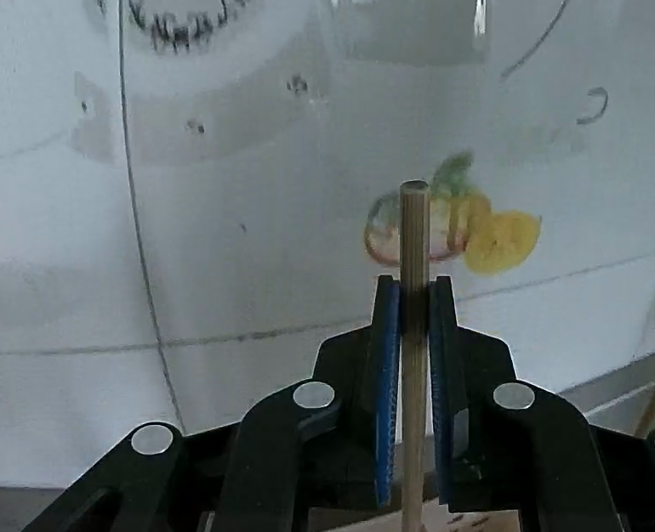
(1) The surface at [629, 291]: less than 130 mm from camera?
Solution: No
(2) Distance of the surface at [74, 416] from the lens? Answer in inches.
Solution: 9.8
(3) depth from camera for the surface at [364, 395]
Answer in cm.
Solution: 8.8
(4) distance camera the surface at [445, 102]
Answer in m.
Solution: 0.211
